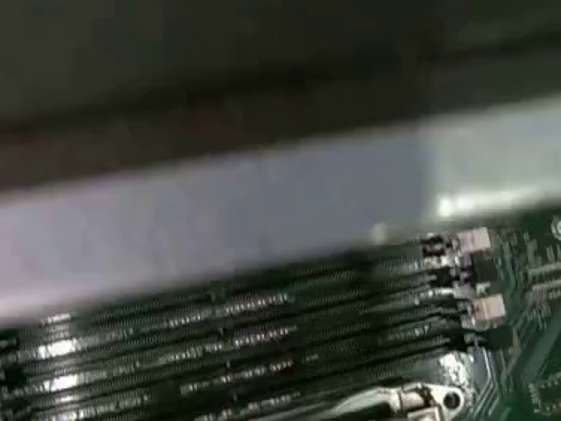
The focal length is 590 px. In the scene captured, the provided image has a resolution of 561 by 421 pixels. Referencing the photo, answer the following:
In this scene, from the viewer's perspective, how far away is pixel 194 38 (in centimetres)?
3.5

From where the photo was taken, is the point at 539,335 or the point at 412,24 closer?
the point at 412,24

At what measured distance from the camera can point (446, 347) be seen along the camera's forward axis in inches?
7.33

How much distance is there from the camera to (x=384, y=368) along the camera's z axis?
18.3cm

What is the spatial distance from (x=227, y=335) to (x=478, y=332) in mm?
77

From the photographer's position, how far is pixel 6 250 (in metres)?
0.034

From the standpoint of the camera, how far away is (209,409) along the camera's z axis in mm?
176

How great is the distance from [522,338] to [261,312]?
88 mm

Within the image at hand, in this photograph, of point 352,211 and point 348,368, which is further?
point 348,368

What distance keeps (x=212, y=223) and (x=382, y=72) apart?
1.4cm

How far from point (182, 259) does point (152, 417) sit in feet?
0.509

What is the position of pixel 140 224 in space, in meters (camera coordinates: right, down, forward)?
(-0.008, 0.001, 0.035)

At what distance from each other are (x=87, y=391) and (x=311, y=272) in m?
0.075

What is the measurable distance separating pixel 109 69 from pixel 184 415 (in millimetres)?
158

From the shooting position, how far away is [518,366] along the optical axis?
19.0 cm

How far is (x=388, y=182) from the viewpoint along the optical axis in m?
0.037

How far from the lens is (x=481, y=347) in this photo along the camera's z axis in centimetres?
17.7

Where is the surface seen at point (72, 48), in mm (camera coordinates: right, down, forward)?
(-12, -9, 34)

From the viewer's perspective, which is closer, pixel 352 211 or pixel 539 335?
pixel 352 211

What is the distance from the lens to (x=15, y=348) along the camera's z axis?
0.557ft

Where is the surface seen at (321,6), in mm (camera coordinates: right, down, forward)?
(3, -12, 37)
